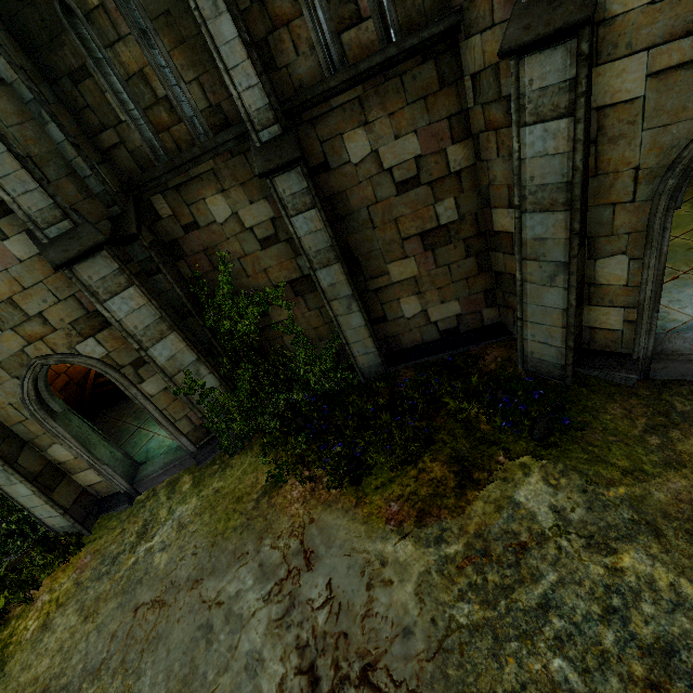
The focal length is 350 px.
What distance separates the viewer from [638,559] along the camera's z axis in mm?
4316

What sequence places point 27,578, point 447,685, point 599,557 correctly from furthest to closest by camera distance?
point 27,578 → point 599,557 → point 447,685

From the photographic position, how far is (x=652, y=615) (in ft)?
12.8

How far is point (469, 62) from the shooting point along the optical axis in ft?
18.2

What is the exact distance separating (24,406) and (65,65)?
21.2 feet

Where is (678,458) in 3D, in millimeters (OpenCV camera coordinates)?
(4871, 1645, 5086)

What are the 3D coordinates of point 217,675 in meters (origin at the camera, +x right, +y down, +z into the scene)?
(-1.88, 4.77, 5.03)

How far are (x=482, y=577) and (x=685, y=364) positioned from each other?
4.96 m

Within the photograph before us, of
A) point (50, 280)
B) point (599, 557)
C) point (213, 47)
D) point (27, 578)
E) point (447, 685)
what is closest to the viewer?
point (447, 685)

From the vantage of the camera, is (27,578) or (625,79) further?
(27,578)

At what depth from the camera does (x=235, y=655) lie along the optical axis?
16.8ft

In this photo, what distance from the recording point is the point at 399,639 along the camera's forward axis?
454 centimetres

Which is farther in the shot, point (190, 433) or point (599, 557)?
point (190, 433)

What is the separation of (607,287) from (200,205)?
7.76 metres

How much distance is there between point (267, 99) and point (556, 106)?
4.33 metres

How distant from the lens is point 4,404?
7.25 meters

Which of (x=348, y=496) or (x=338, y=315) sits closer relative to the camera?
(x=348, y=496)

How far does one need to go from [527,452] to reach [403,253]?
446 centimetres

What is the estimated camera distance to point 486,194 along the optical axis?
6570 mm

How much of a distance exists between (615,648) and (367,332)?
19.8ft

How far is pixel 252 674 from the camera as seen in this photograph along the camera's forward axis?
487 cm

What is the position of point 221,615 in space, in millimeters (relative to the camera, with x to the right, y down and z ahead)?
(-2040, 4389, 5652)

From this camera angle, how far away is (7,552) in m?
8.88
